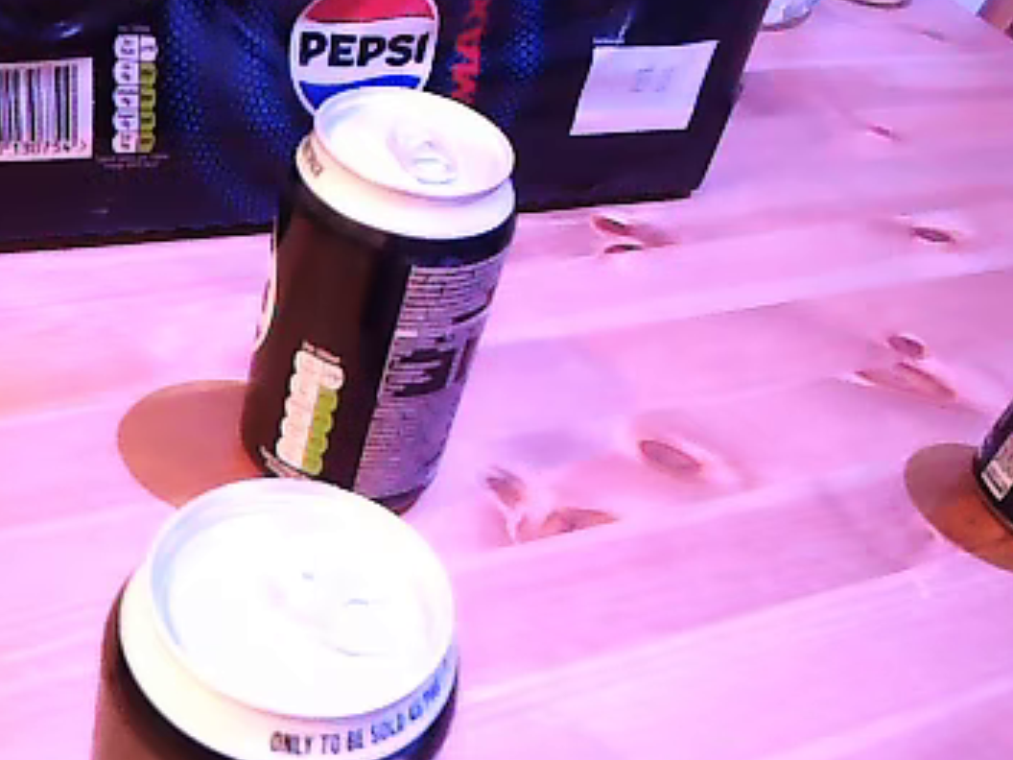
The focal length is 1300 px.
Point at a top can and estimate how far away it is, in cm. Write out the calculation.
Location: (407, 162)
Opposite edges: (312, 134), (511, 191)
Apparent span = sqrt((511 - 312)**2 + (191 - 134)**2) = 207 px
Real span ~ 5.0 cm
Depth = focal length * real span / apparent span = 1300 * 5.0 / 207 = 31.4 cm
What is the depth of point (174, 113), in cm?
41.5
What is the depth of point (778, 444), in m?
0.450
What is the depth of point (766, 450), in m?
0.446
